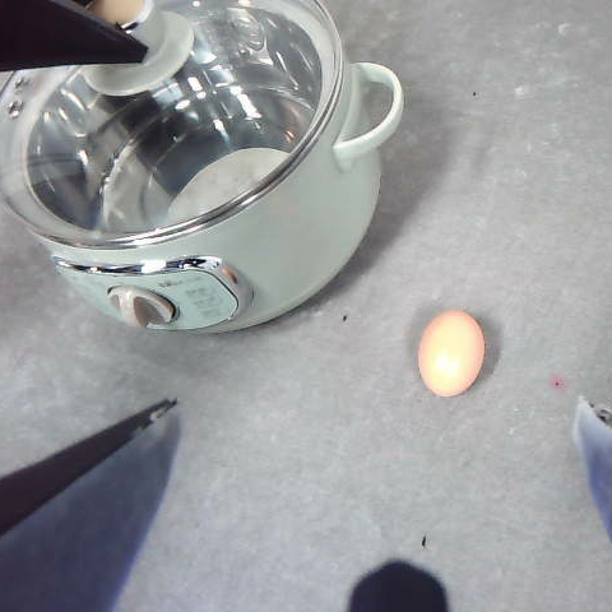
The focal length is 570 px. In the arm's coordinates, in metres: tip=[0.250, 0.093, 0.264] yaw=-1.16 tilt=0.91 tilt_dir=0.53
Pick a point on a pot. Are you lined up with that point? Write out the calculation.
Pot: at (306, 231)
Where the gripper would land if lowered vertically: (445, 556)
Error right in the picture ~ -0.076 m
Error up in the picture ~ 0.178 m
Picture right, in the arm's axes = (cos(yaw), sin(yaw)) = (cos(-1.16), sin(-1.16)) = (0.399, -0.917)
Picture up, in the arm's axes = (-sin(yaw), cos(yaw)) = (0.917, 0.399)
Move = error right * picture right + error up * picture up = -0.076 * (0.399, -0.917) + 0.178 * (0.917, 0.399) = (0.133, 0.141) m
Target = tip + move = (0.250, 0.093) + (0.133, 0.141) = (0.383, 0.234) m
Distance to move = sqrt(0.133**2 + 0.141**2) = 0.194 m
Lined up (within 0.02 m)? 0.194 >= 0.02, so no
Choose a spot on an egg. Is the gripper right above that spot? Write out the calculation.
Egg: at (450, 353)
Where the gripper would land if lowered vertically: (445, 556)
Error right in the picture ~ 0.010 m
Error up in the picture ~ 0.113 m
Picture right, in the arm's axes = (cos(yaw), sin(yaw)) = (cos(-1.16), sin(-1.16)) = (0.399, -0.917)
Picture up, in the arm's axes = (-sin(yaw), cos(yaw)) = (0.917, 0.399)
Move = error right * picture right + error up * picture up = 0.010 * (0.399, -0.917) + 0.113 * (0.917, 0.399) = (0.108, 0.036) m
Target = tip + move = (0.250, 0.093) + (0.108, 0.036) = (0.358, 0.129) m
Distance to move = sqrt(0.108**2 + 0.036**2) = 0.114 m
Lined up (within 0.02 m)? 0.114 >= 0.02, so no
